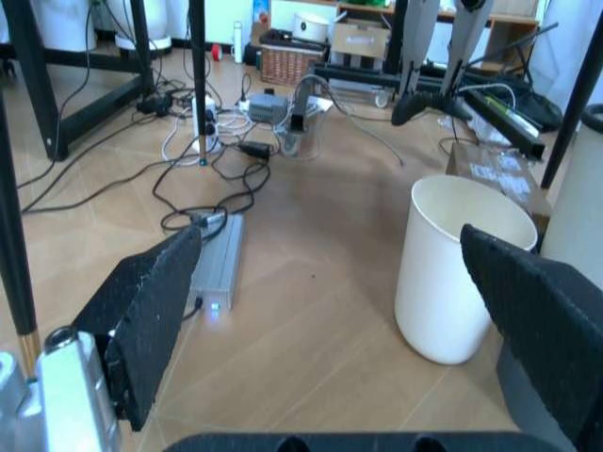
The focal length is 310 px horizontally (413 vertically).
the cream bucket near <452, 265> depth value:
1.8 feet
the spot at pixel <156, 31> depth value:
7.6 feet
the spot at pixel <295, 58> depth value:
6.6 feet
the spot at pixel <84, 37> depth value:
7.6 feet
